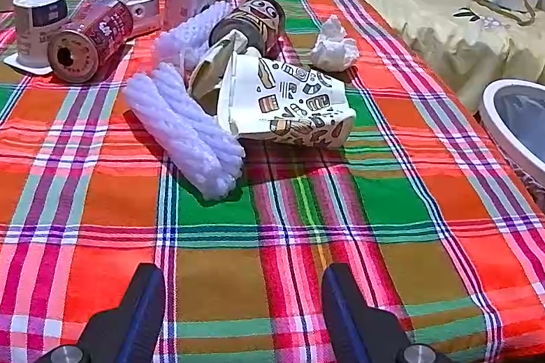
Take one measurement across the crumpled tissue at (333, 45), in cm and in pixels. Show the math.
Physical span ≈ 4.0 cm
Endpoints: (316, 38), (357, 56)
Apparent span = √((357 − 316)² + (56 − 38)²) = 45 px
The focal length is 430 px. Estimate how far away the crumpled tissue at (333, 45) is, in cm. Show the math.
Distance = focal length × physical span ÷ apparent span = 430 × 4.0 ÷ 45 = 38.2 cm
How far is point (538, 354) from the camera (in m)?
0.176
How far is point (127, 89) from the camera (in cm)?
28.0
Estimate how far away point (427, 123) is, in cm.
33.8
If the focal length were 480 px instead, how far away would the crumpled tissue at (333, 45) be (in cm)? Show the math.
Distance = focal length × physical span ÷ apparent span = 480 × 4.0 ÷ 45 = 42.7 cm
